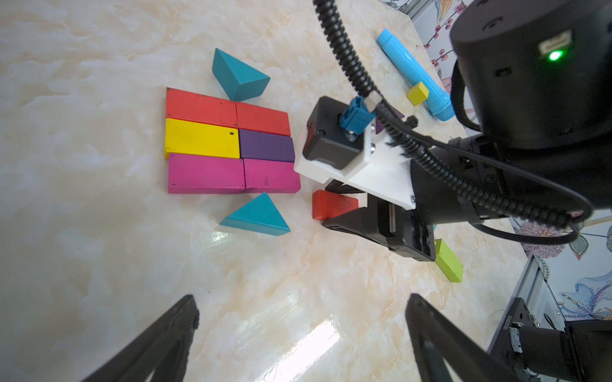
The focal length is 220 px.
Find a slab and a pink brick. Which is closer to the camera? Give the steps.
Slab: pixel (266, 146), depth: about 22.2 cm
Pink brick: pixel (198, 174), depth: about 17.8 cm
Comparison: 17.8 < 22.2
Closer: pink brick
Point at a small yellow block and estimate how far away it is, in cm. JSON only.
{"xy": [194, 138], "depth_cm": 18.6}
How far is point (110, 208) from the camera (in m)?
0.154
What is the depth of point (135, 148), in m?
0.174
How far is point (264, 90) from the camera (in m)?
0.264
